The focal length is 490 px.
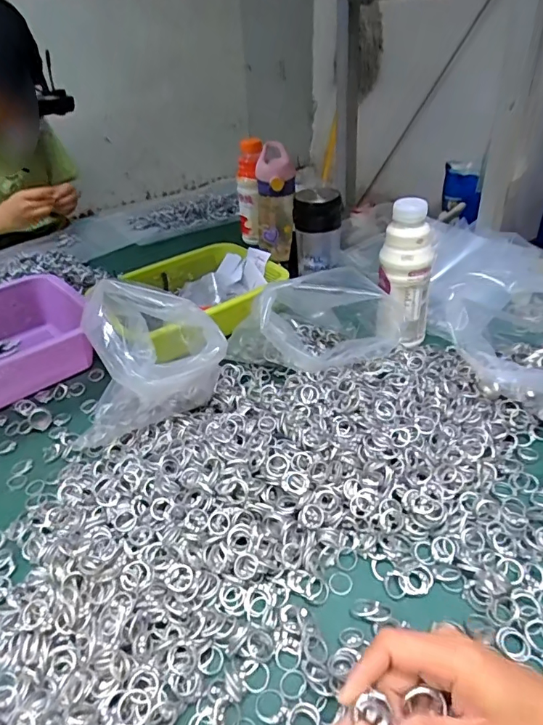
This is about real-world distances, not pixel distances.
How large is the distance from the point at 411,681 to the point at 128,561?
0.240 meters

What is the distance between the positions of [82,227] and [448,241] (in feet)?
2.597

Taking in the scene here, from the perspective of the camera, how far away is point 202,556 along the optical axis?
41.5cm

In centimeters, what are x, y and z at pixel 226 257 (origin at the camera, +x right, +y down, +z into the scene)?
(-7.6, -17.8, 82.8)

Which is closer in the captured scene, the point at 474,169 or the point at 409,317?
the point at 409,317

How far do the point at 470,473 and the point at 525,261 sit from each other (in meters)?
0.419

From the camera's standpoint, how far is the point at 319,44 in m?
2.359

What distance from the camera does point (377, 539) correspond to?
1.404ft

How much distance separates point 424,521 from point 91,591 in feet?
0.935

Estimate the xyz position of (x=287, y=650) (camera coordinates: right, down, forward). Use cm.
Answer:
(1.2, 21.4, 36.3)

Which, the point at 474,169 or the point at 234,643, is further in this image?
the point at 474,169

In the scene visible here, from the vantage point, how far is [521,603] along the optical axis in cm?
37.4

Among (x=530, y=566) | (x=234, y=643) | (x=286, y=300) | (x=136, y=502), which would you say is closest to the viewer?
(x=234, y=643)

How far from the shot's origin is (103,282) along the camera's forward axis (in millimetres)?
529

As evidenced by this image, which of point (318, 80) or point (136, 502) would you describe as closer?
point (136, 502)

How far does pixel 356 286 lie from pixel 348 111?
1.942 feet

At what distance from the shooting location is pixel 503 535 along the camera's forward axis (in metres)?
0.423

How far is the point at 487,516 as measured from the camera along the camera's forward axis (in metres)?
0.440

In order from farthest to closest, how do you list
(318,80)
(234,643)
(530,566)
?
(318,80) > (530,566) > (234,643)

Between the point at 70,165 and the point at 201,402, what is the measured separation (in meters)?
0.979

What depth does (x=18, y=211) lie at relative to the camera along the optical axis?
1.001 metres

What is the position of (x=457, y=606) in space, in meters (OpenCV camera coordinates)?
(0.146, 0.191, 0.382)

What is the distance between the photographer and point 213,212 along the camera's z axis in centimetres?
116.2
